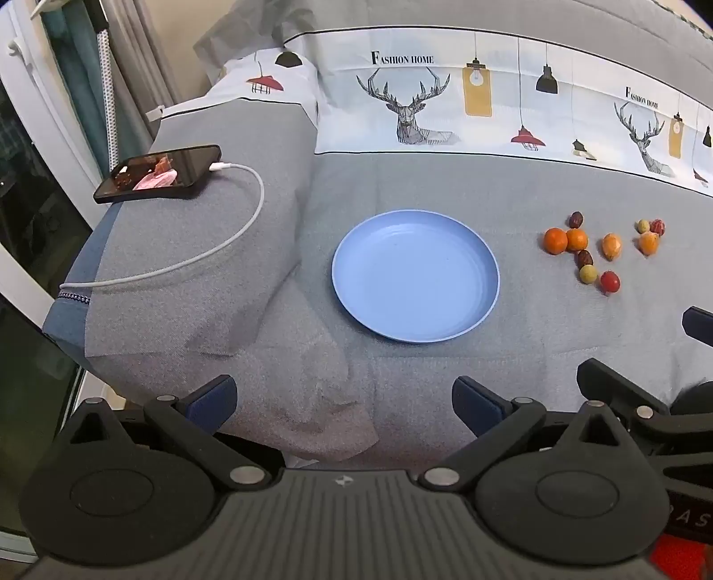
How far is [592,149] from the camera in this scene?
52.2 cm

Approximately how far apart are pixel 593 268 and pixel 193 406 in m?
0.462

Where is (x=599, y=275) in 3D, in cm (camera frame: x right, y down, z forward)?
(35.3, -3.1, 36.5)

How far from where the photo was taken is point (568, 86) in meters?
0.488

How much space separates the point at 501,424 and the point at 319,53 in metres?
0.694

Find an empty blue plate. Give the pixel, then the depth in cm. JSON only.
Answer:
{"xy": [415, 277], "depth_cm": 38.8}

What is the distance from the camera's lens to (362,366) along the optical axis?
0.334 meters

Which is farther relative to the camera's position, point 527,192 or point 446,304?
point 527,192

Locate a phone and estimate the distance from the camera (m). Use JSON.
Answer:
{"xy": [159, 173], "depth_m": 0.296}

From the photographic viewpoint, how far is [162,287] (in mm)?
239

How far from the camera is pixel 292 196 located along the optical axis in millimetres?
362

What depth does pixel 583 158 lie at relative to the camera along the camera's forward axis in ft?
1.678

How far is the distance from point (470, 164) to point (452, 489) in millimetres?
571

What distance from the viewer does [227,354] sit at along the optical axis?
0.833 ft

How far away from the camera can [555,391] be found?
0.291 metres

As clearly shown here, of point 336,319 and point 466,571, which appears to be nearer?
point 466,571

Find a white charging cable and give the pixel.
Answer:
[206,254]

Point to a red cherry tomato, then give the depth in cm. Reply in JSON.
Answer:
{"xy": [610, 282], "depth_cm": 33.6}

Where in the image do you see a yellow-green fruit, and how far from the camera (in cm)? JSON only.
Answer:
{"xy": [588, 273], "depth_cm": 35.3}

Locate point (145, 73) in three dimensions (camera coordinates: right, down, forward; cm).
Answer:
(-55.4, -61.2, 62.2)

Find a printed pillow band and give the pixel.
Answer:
(446, 103)

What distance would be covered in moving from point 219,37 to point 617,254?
0.897 m
